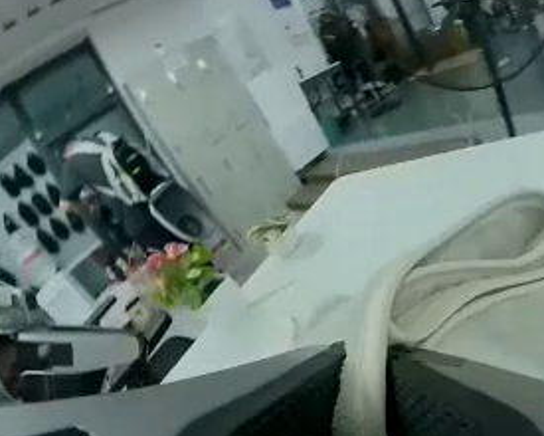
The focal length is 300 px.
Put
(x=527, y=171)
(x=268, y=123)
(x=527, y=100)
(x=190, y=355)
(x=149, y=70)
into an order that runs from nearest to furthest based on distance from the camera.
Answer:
(x=527, y=171), (x=190, y=355), (x=527, y=100), (x=149, y=70), (x=268, y=123)

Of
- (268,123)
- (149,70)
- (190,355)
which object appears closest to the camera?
(190,355)

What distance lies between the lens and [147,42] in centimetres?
277.4

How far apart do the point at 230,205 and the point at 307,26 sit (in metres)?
2.460

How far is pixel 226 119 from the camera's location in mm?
2704

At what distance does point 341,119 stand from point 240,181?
1.611 meters

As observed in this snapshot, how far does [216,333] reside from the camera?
45.8cm

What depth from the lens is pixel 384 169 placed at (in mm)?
610

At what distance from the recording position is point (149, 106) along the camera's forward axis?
2.451 meters

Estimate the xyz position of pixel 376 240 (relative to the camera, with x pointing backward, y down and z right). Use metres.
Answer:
(-0.412, 0.034, 0.149)

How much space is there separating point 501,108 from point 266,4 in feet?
10.314

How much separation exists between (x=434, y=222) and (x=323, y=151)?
2868 mm

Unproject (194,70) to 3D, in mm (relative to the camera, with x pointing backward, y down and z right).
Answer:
(-2542, -1266, -726)

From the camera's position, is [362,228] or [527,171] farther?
[362,228]

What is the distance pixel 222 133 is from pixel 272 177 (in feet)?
2.025

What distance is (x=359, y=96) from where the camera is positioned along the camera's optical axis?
3655 mm

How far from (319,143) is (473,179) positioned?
2.781m

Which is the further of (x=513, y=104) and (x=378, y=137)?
(x=378, y=137)

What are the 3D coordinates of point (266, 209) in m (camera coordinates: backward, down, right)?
(-2.938, -0.084, -0.060)

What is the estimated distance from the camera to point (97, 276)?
294.3cm

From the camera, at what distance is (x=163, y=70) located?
2.442 metres

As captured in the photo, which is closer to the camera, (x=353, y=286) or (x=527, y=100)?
(x=353, y=286)

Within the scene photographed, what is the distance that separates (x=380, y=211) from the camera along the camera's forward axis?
475mm
